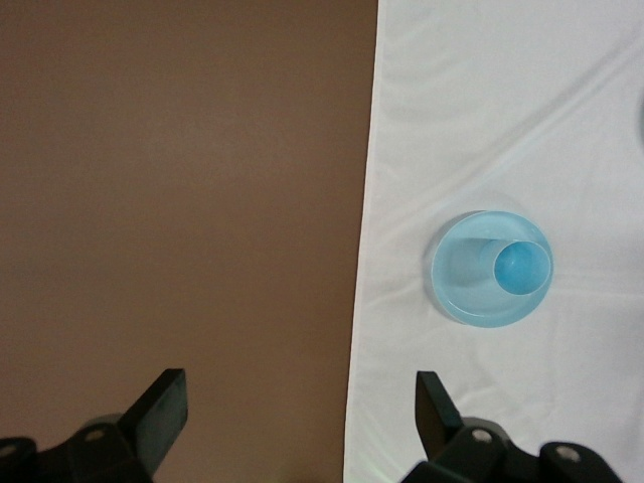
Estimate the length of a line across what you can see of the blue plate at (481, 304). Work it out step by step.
Actual span ≈ 18.4 cm
Edge pixels: (491, 211), (491, 327)
Span in pixels = 327 − 211 = 116 px
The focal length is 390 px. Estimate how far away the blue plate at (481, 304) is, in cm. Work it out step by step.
Depth = focal length × actual span / span in pixels = 390 × 18.4 / 116 = 61.9 cm
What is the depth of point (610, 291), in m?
0.612
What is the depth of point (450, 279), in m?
0.614
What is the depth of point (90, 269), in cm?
64.2
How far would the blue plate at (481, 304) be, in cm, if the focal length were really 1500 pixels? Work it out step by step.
Depth = focal length × actual span / span in pixels = 1500 × 18.4 / 116 = 237.9 cm
